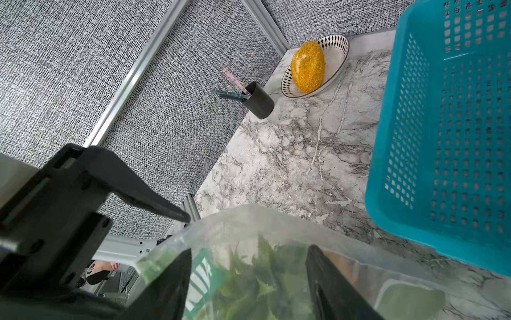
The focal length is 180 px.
> How far must the fingertips go to be at the teal basket at (439, 192)?
The gap is 0.31 m.
